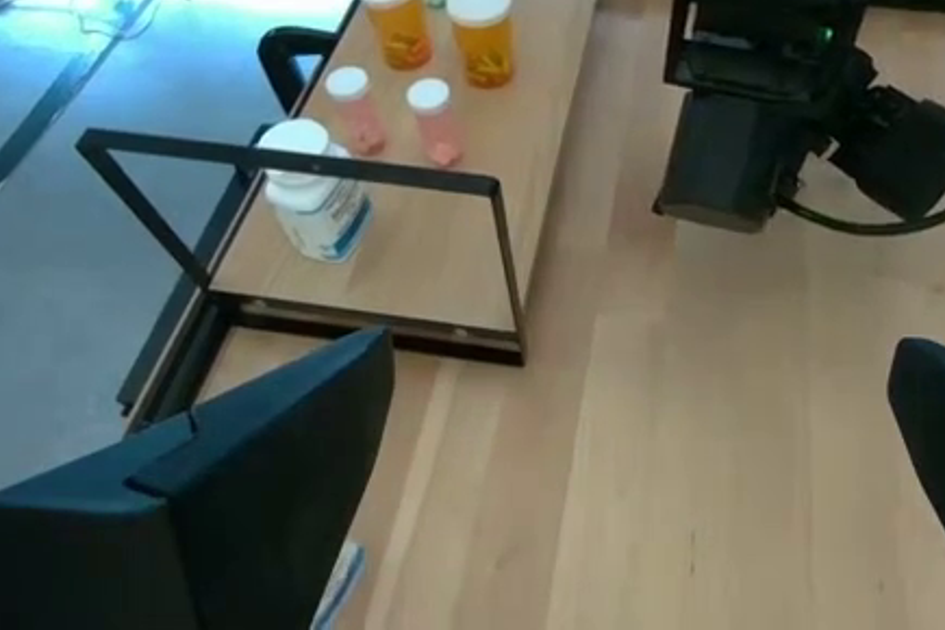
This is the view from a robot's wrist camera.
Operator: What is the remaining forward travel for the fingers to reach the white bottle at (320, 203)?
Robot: Looking down the gripper's axis, the fingertips are behind the white bottle at (320, 203) by 287 mm.
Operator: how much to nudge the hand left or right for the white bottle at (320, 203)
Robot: Seen from the wrist camera, the white bottle at (320, 203) is offset from the fingertips by 159 mm left.
